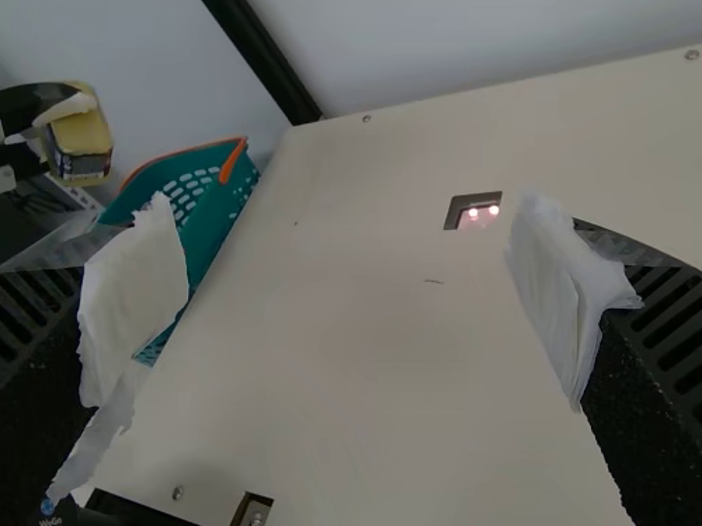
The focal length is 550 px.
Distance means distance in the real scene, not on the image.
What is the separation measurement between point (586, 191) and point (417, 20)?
1.161 ft

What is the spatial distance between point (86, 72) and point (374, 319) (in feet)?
2.856

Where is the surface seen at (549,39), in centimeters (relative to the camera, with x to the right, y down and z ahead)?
(25.8, -29.0, 68.8)

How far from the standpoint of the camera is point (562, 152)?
594 mm

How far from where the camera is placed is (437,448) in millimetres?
474

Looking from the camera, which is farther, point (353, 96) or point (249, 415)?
point (353, 96)

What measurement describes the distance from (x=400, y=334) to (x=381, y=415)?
8.5 cm

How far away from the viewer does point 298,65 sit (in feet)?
2.887

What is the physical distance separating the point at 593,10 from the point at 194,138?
2.665 ft

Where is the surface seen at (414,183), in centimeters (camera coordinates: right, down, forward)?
(8.1, -10.1, 68.9)

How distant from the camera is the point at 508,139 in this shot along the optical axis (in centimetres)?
65.0

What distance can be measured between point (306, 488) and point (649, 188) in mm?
429

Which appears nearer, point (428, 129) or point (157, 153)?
point (428, 129)

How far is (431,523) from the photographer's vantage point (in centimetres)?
44.0

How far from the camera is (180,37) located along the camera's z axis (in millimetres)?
929

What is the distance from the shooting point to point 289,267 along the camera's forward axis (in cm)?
71.8

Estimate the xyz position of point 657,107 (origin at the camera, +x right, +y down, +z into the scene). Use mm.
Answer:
(328, -166, 563)

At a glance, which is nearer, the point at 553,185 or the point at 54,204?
the point at 553,185

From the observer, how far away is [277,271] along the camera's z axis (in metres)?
0.726

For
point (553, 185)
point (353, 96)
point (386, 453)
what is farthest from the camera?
point (353, 96)

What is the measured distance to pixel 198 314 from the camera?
755mm

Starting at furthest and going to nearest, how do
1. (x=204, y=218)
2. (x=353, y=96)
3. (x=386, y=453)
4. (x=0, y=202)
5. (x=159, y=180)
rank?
(x=0, y=202) → (x=159, y=180) → (x=353, y=96) → (x=204, y=218) → (x=386, y=453)

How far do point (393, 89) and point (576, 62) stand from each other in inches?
10.85
